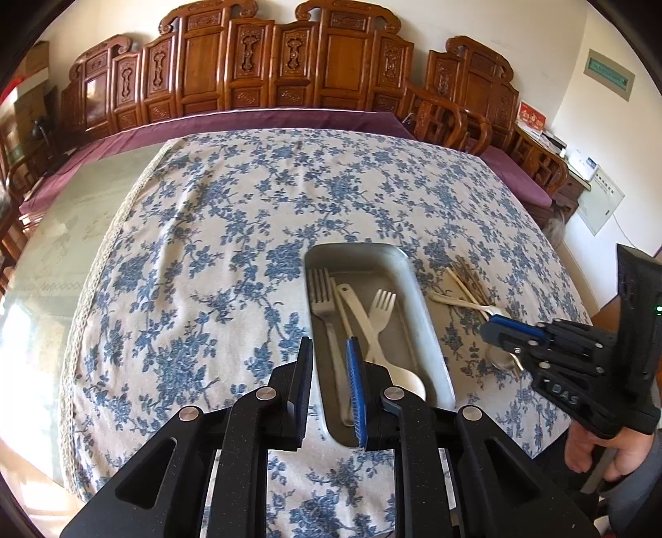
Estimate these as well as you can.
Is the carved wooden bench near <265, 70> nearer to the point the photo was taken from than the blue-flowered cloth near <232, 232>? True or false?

False.

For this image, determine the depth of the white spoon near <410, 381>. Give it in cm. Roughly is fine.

About 24 cm.

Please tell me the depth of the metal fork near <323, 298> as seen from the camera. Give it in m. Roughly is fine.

About 0.30 m.

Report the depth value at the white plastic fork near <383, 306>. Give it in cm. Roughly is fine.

About 29 cm.

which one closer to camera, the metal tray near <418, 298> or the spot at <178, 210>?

The metal tray near <418, 298>.

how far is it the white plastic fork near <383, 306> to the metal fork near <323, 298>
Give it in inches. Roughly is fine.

About 3 in.

